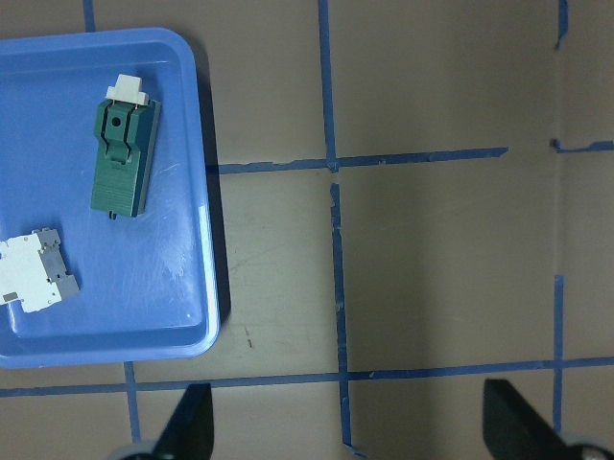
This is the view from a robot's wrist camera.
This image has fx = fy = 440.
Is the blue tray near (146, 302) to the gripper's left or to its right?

left

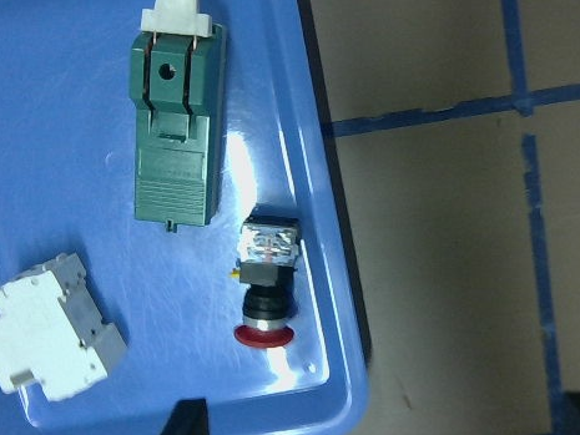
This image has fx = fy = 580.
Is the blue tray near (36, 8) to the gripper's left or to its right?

left

